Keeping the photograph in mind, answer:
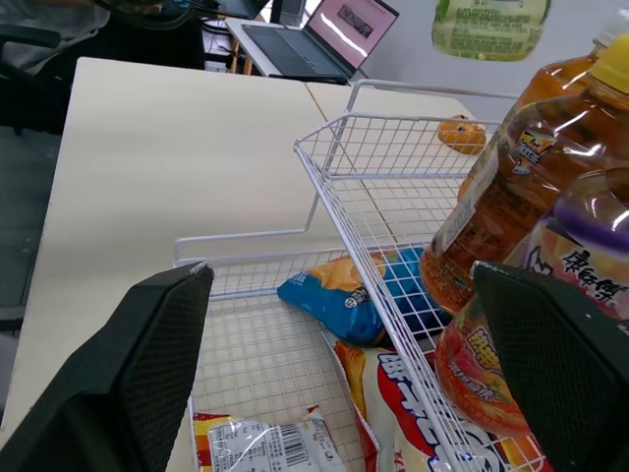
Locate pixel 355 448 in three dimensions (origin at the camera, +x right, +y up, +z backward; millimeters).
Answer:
(29, -161, -291)

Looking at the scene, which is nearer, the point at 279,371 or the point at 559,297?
the point at 559,297

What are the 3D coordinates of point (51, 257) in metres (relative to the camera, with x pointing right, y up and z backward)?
(-0.241, -0.018, -0.346)

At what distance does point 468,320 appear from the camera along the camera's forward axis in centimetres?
17.6

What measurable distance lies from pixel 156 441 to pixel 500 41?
9.54 inches

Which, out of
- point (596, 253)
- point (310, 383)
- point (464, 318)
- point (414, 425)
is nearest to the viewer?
point (596, 253)

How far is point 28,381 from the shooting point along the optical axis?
27.4cm

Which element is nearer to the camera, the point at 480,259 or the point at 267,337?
the point at 480,259

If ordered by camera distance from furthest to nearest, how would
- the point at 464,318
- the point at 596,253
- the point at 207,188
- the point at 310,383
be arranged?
the point at 207,188 > the point at 310,383 > the point at 464,318 > the point at 596,253

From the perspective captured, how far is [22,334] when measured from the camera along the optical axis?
295mm

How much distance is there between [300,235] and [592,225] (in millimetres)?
339

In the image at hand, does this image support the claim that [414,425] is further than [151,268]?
No

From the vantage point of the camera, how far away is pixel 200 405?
0.292 meters

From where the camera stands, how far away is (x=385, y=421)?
0.843 ft

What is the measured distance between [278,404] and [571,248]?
0.248 meters

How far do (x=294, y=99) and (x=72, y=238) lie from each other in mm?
429

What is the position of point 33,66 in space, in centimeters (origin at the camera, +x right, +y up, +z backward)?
(-65.8, 39.8, -88.6)

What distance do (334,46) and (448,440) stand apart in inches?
47.46

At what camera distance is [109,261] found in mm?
358

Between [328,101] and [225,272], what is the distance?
17.02 inches

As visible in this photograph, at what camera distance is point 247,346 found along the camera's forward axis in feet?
1.094

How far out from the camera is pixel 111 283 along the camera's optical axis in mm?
343

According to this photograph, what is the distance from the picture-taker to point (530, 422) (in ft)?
0.258
